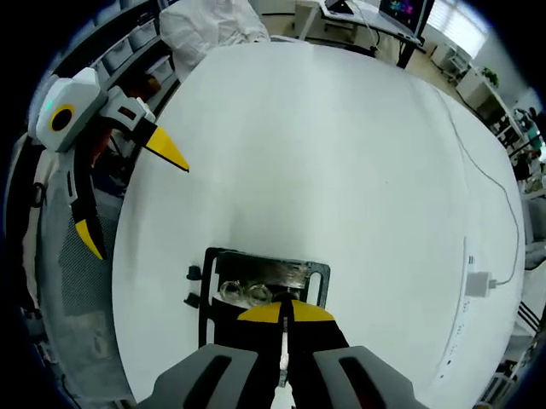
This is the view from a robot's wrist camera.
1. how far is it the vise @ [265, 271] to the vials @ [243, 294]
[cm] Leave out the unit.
2.7
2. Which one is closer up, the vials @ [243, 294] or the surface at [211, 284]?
vials @ [243, 294]
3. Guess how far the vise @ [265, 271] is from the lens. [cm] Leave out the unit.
14.5
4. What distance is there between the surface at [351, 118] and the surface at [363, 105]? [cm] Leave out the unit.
4.8
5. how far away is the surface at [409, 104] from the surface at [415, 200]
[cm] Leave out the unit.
22.4
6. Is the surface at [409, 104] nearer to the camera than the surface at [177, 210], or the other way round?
surface at [177, 210]
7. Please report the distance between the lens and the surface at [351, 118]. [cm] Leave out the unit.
23.2
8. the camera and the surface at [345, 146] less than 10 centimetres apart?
no
